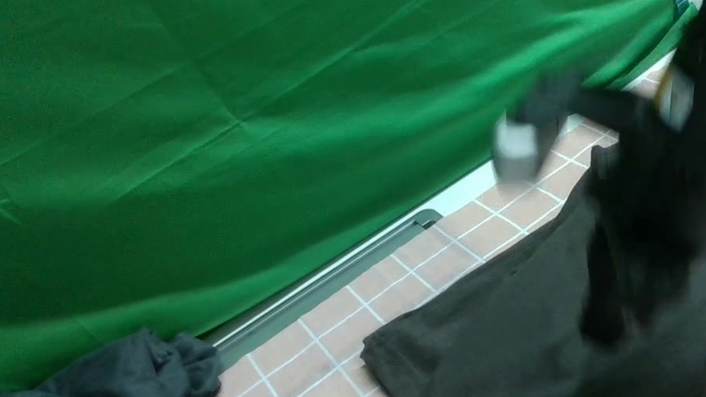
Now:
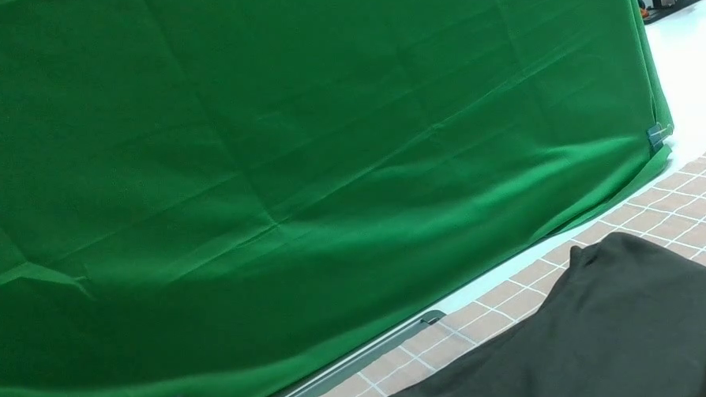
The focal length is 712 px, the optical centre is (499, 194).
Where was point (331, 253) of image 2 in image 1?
[307, 152]
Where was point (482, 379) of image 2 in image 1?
[493, 314]
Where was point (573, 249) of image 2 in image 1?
[594, 149]
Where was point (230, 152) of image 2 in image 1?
[173, 37]
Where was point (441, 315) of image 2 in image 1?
[436, 217]
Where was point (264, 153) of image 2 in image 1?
[217, 37]
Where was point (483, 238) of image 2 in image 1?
[483, 124]
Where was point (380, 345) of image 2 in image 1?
[368, 251]
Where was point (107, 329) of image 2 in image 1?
[45, 257]
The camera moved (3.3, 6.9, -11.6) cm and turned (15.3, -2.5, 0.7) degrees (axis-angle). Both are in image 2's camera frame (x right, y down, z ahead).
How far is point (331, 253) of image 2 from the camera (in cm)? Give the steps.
Same point in image 1: (307, 152)
Lens distortion: small
Without the rotation = (307, 152) rotated by (-15.3, 2.5, -0.7) degrees = (337, 346)
Shift in y = 346 - 253 = 93 px
Pixels from centre = 346 - 194 = 152 px
Depth = (focal length * move down - pixels from centre * move ahead) / shift = (712 * 6.9 - 152 * (-11.6)) / 93 = (4912.8 - (-1763.2)) / 93 = 6676 / 93 = 71.8 cm
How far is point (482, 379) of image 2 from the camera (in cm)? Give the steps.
Same point in image 1: (493, 314)
Lens distortion: small
Without the rotation = (493, 314) rotated by (-15.3, 2.5, -0.7) degrees = (528, 524)
Shift in y = 524 - 379 = 145 px
Pixels from centre = 524 - 194 = 330 px
Depth = (focal length * move down - pixels from centre * move ahead) / shift = (712 * 6.9 - 330 * (-11.6)) / 145 = (4912.8 - (-3828)) / 145 = 8740.8 / 145 = 60.3 cm
